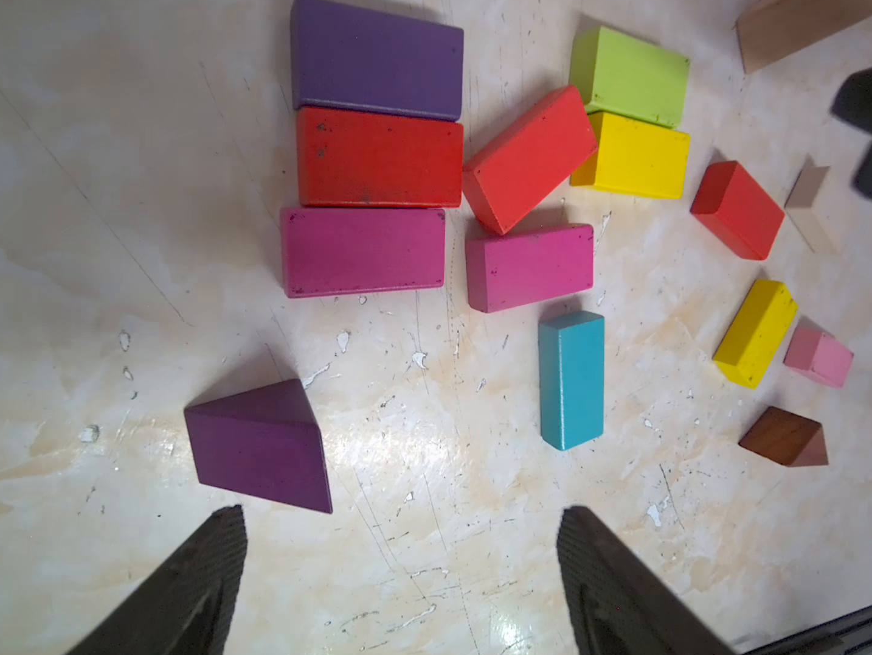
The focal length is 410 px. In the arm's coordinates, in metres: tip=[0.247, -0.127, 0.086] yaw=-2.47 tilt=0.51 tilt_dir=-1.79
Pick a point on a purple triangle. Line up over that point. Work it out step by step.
Purple triangle: at (258, 444)
Going straight down, the gripper lands at: (319, 405)
Gap right in the picture ≈ -0.026 m
Gap up in the picture ≈ 0.001 m
Picture right, in the arm's axes = (cos(yaw), sin(yaw)) = (cos(-2.47), sin(-2.47)) = (-0.783, -0.622)
Picture up, in the arm's axes = (-sin(yaw), cos(yaw)) = (0.622, -0.783)
Move = gap right * picture right + gap up * picture up = -0.026 * (-0.783, -0.622) + 0.001 * (0.622, -0.783) = (0.021, 0.015) m
New position = tip + move = (0.247, -0.127) + (0.021, 0.015) = (0.268, -0.112) m
Distance to move = sqrt(0.021^2 + 0.015^2) = 0.026 m
Lined up before the move (within 0.02 m)? 0.026 >= 0.02, so no
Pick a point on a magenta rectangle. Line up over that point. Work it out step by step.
Magenta rectangle: at (363, 252)
Going straight down, the gripper lands at: (319, 405)
Gap right in the picture ≈ 0.014 m
Gap up in the picture ≈ 0.058 m
Picture right, in the arm's axes = (cos(yaw), sin(yaw)) = (cos(-2.47), sin(-2.47)) = (-0.783, -0.622)
Picture up, in the arm's axes = (-sin(yaw), cos(yaw)) = (0.622, -0.783)
Move = gap right * picture right + gap up * picture up = 0.014 * (-0.783, -0.622) + 0.058 * (0.622, -0.783) = (0.025, -0.054) m
New position = tip + move = (0.247, -0.127) + (0.025, -0.054) = (0.272, -0.181) m
Distance to move = sqrt(0.025^2 + (-0.054)^2) = 0.060 m
Lined up before the move (within 0.02 m)? 0.060 >= 0.02, so no
